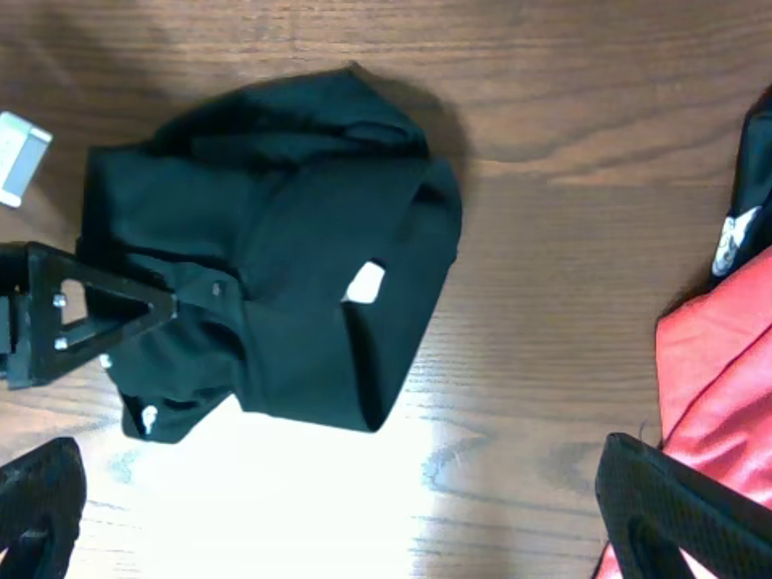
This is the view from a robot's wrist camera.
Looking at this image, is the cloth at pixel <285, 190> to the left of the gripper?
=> yes
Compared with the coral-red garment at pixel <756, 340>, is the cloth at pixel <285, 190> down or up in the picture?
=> up
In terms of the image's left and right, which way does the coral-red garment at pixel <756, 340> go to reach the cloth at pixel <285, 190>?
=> left
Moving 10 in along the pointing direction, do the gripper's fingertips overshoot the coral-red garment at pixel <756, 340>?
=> yes
